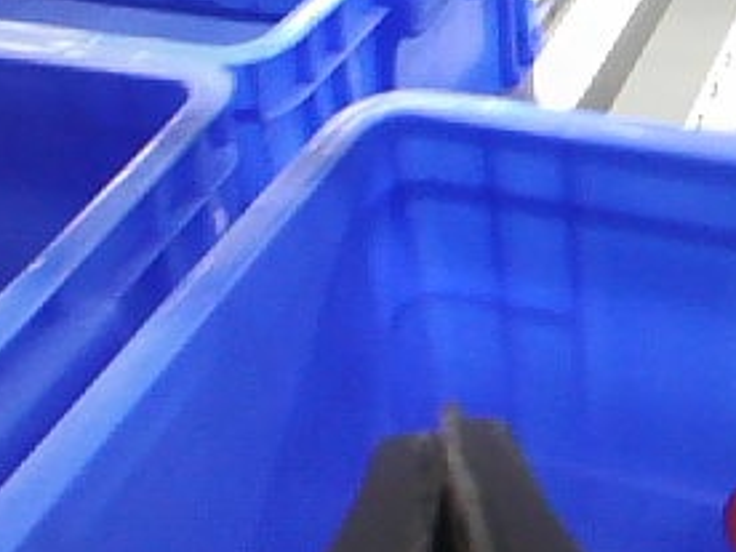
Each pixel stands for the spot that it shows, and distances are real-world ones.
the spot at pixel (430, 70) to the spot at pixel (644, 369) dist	22.3 centimetres
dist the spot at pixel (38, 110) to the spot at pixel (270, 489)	19.4 centimetres
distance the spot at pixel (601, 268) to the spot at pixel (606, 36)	36.5 centimetres
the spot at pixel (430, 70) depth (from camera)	63.6 centimetres
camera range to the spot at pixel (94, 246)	41.1 centimetres
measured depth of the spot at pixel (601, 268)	45.1 centimetres
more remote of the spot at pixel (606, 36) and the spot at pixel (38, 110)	The spot at pixel (606, 36)
